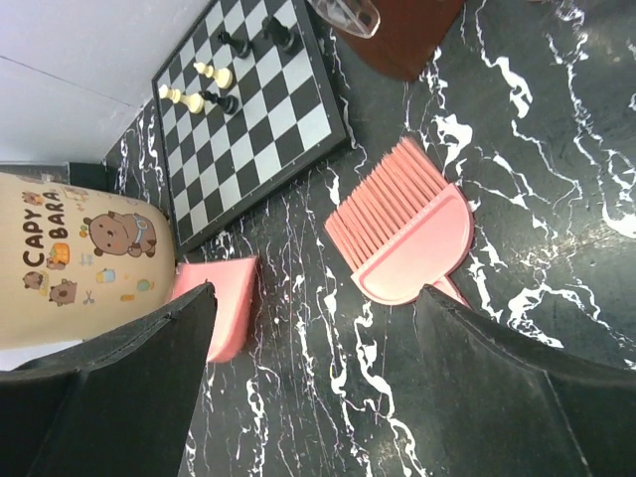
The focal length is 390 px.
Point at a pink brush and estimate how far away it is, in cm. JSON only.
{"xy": [400, 231], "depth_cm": 32.7}
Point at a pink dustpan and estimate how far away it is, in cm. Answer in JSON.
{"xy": [233, 277], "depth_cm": 44.5}
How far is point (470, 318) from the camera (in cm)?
10.6
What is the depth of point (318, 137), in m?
0.381
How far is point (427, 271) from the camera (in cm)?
31.5
